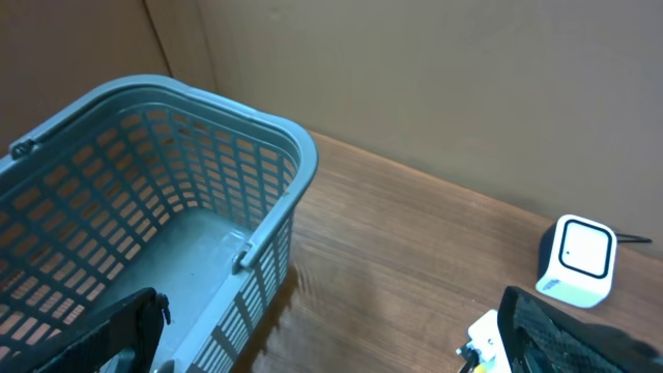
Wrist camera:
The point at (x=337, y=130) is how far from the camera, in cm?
77.1 cm

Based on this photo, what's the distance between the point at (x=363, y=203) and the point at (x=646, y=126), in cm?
45.3 cm

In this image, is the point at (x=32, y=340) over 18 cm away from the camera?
Yep

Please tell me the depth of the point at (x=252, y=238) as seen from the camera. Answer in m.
0.293 m

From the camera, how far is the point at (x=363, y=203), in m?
0.671 m

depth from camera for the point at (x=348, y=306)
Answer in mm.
541 mm

